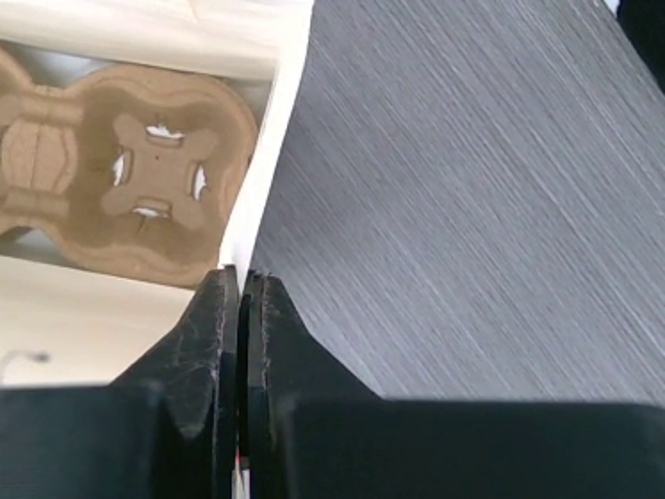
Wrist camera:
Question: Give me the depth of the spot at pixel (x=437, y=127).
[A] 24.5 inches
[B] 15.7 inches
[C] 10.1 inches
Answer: B

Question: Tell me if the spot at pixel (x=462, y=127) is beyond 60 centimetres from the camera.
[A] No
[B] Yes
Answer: A

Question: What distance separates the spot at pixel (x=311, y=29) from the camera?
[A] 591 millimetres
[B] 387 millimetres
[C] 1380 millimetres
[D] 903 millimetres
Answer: B

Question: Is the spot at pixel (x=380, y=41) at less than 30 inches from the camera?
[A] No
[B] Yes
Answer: B

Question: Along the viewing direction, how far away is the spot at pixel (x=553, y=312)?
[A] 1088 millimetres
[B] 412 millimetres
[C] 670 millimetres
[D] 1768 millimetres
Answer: B

